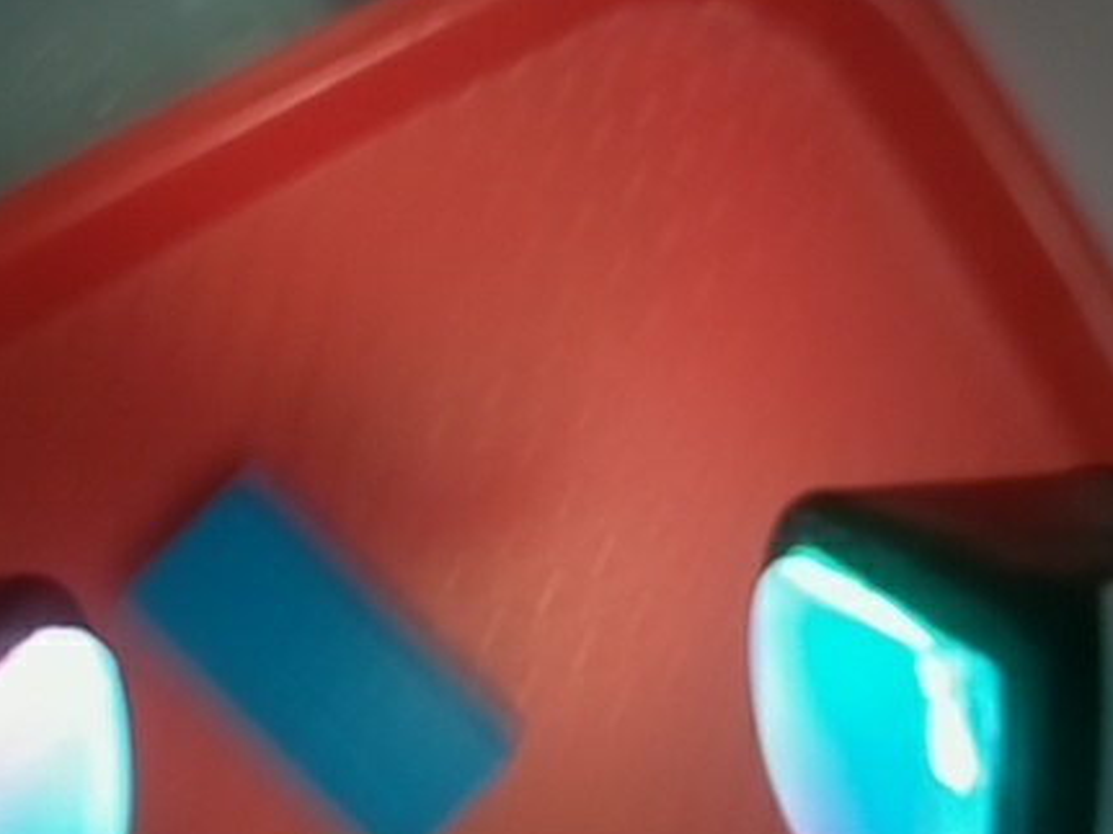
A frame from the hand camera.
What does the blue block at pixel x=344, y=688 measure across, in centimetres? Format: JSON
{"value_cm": 2.8}
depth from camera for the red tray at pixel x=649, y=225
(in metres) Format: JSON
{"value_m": 0.154}
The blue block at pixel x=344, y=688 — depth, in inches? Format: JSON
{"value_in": 5.4}
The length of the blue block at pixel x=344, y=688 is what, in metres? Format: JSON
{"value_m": 0.064}
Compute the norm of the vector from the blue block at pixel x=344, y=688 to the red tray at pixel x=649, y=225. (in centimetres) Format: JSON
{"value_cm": 9.5}
